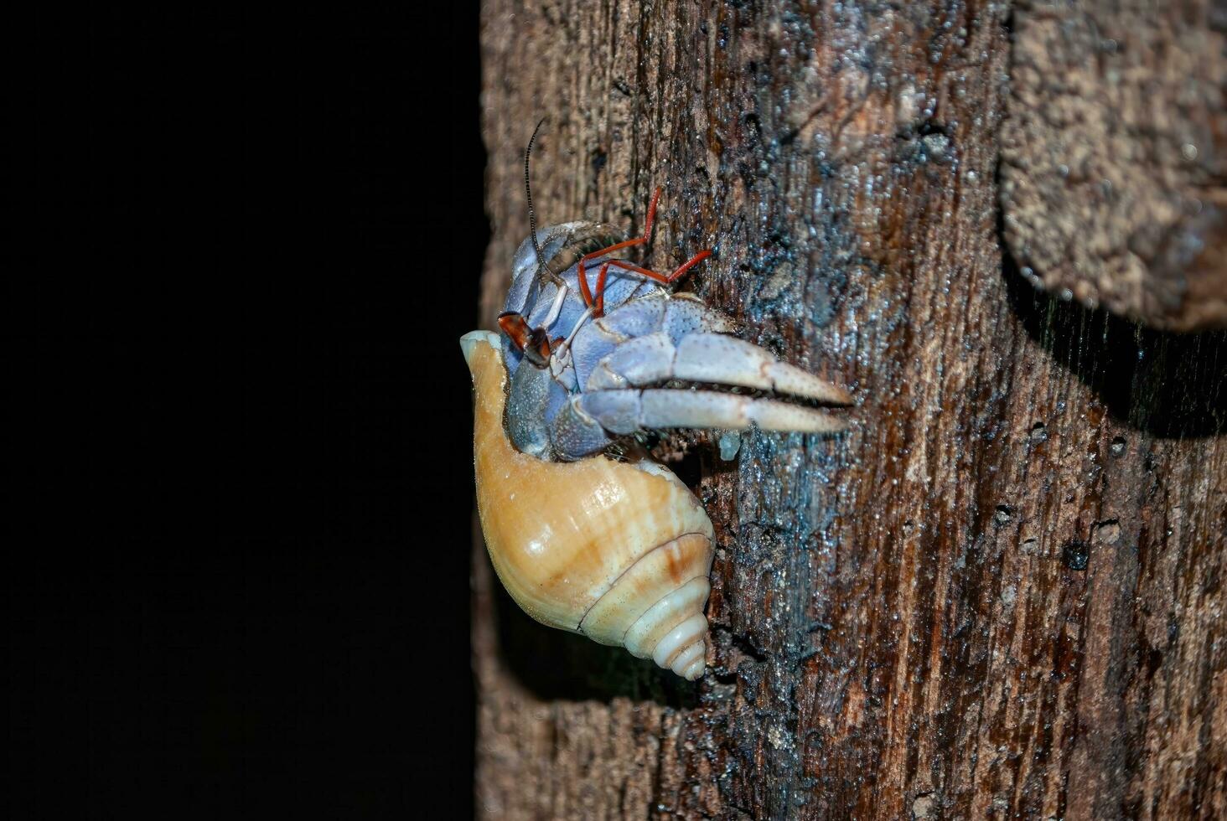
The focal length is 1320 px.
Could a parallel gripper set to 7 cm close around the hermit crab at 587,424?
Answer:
yep
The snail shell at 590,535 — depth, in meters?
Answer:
0.169 m
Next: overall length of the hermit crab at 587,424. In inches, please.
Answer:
2.7 in
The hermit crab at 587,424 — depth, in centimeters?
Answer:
17.5 cm
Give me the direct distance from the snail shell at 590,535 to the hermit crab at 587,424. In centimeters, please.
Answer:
1.5 cm
